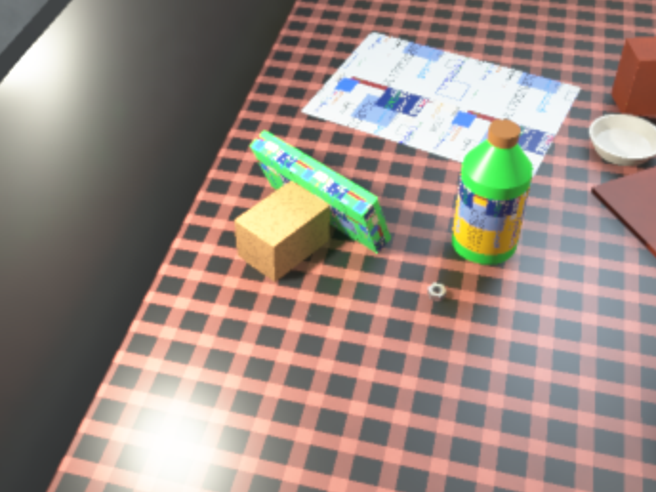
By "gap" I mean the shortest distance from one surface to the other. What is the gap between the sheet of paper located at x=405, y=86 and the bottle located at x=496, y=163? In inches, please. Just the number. 3.1
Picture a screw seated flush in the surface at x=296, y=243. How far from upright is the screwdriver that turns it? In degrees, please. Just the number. 89
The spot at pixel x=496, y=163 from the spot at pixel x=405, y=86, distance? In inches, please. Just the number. 13.1
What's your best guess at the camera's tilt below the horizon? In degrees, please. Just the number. 45
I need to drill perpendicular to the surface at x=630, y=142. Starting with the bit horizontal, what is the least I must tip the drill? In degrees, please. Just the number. 89
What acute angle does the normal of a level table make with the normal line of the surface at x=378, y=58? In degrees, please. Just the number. 0
